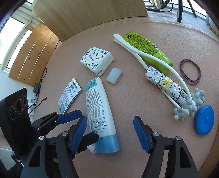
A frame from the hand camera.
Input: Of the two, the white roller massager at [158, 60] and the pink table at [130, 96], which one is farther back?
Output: The pink table is more distant.
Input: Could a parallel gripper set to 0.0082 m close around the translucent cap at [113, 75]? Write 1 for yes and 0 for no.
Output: 0
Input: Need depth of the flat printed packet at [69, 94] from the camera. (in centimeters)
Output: It's roughly 21.0 cm from the lens.
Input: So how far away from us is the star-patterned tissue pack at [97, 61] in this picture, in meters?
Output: Around 0.162 m.
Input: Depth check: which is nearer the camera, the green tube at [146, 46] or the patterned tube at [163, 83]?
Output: The nearer one is the patterned tube.
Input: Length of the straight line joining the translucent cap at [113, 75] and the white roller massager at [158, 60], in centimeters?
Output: roughly 8.6 cm
